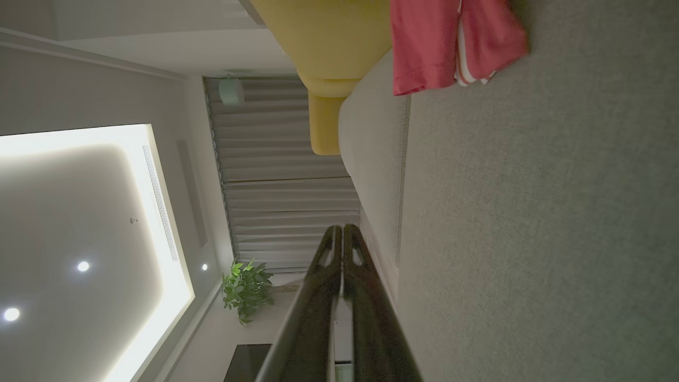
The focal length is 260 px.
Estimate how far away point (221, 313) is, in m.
3.270
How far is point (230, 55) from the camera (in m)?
2.088
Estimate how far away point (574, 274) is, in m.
0.124
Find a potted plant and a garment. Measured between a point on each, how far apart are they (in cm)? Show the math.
Potted plant: pixel (246, 284), depth: about 320.1 cm
Garment: pixel (458, 38), depth: about 17.6 cm
Offset in the image plane: about 158.4 cm
Depth offset = 320.1 - 17.6 = 302.5 cm
Straight-line distance = sqrt(offset in the image plane^2 + depth offset^2) = sqrt(158.4^2 + 302.5^2) = 341.5 cm
